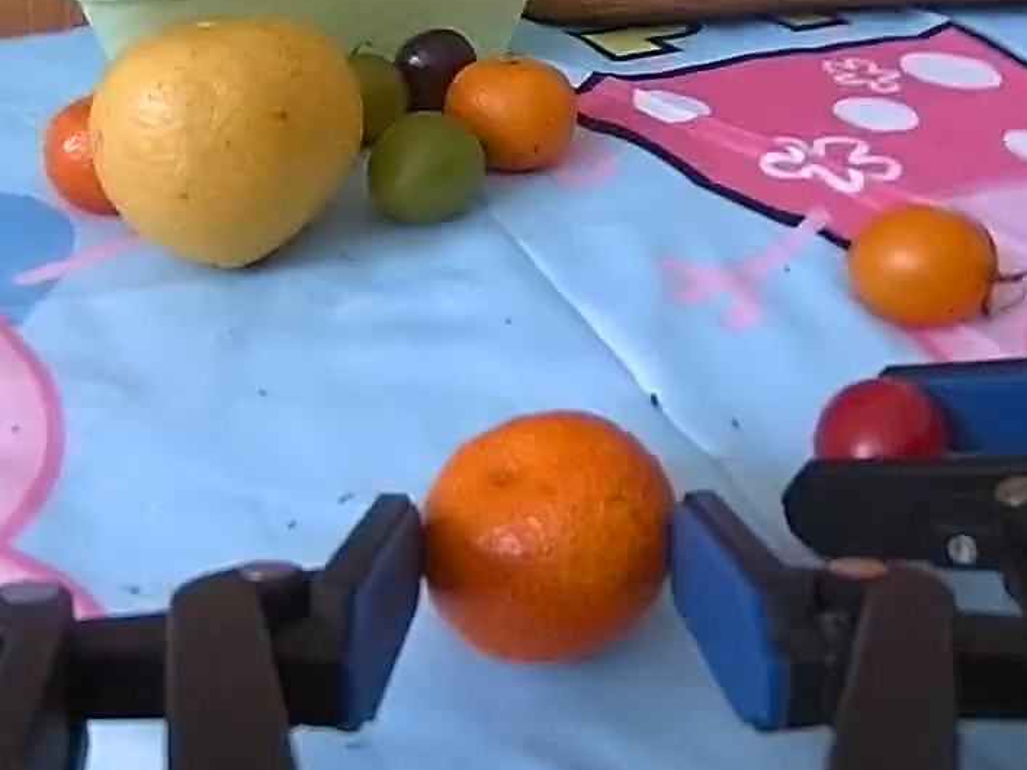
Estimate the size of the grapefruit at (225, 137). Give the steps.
Actual size ≈ 5.8 cm
Edge pixels: (217, 19), (234, 268)
Apparent size = √((234 - 217)² + (268 - 19)²) = 250 px
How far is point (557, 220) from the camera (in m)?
0.285
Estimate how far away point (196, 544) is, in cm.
18.2
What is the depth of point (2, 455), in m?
0.197
